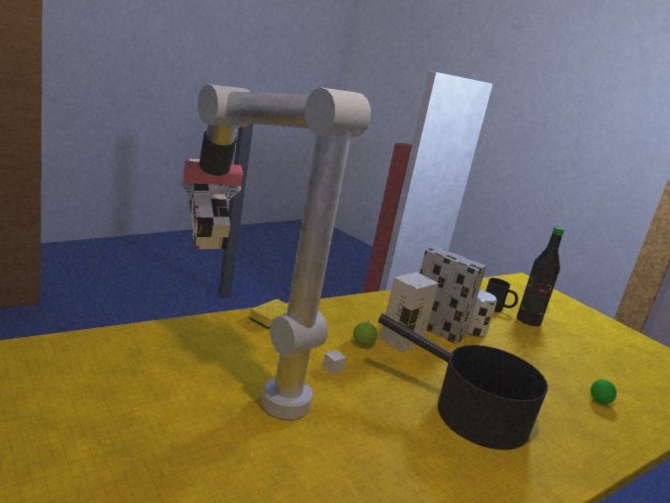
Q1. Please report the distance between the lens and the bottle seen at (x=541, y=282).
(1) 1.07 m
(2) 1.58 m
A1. 2

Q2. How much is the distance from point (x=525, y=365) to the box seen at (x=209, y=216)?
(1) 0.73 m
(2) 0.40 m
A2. 1

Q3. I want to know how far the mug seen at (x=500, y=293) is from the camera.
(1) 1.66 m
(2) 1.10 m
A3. 1

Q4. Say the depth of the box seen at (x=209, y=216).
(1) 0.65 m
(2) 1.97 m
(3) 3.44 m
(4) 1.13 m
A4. 4

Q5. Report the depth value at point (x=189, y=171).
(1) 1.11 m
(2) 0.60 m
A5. 1

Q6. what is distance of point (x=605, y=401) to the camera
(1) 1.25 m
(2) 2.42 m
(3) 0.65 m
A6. 1

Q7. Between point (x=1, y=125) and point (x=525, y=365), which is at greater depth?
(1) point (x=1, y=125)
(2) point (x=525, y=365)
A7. 1

